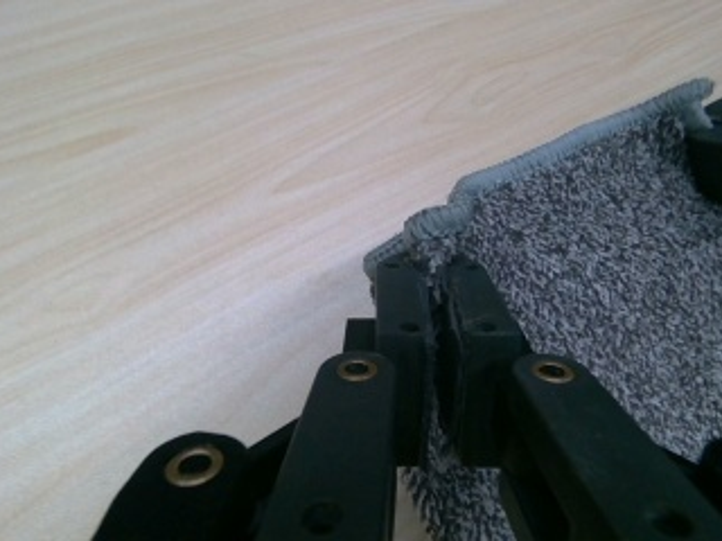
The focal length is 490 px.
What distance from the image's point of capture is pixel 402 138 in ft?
0.68

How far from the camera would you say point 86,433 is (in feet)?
0.48

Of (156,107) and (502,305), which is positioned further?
(156,107)

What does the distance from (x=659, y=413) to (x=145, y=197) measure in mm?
189

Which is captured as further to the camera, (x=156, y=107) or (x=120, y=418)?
(x=156, y=107)

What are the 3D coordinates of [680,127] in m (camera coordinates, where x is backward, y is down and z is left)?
(-0.134, -0.041, -0.091)

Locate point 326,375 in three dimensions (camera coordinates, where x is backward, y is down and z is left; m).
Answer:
(-0.072, 0.015, 0.005)

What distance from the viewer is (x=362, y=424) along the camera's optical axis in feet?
0.20

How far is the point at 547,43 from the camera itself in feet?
0.79

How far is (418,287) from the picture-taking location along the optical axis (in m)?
0.09

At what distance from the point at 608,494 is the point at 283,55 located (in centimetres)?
22.3

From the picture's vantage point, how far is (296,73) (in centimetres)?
22.1

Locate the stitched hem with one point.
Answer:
(538, 163)

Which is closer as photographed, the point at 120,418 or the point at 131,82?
the point at 120,418

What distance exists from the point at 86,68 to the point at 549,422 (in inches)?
9.19

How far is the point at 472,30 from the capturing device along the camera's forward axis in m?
0.24

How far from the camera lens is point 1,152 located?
19.1cm

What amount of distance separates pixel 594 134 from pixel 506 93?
10.0 cm
